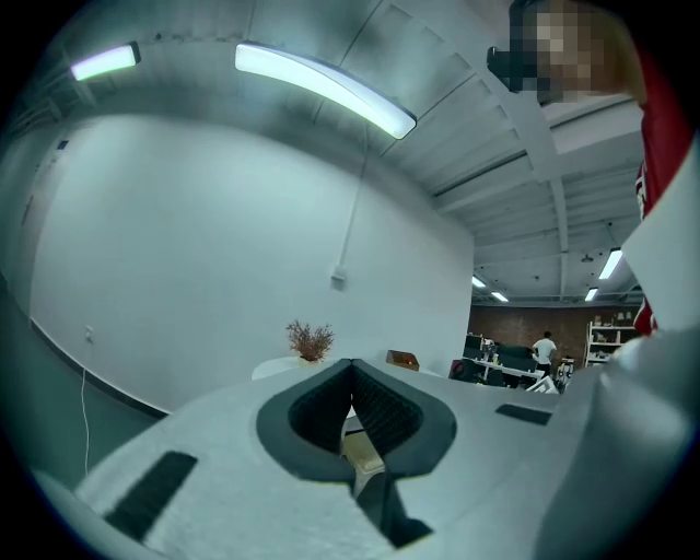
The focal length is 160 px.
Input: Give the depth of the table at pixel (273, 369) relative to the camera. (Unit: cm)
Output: ~68.8 centimeters
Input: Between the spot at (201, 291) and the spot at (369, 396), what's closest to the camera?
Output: the spot at (369, 396)
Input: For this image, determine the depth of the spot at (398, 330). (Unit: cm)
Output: ~138.8 centimeters
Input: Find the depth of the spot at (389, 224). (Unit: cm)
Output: ~142.7 centimeters
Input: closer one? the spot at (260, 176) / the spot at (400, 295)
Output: the spot at (260, 176)
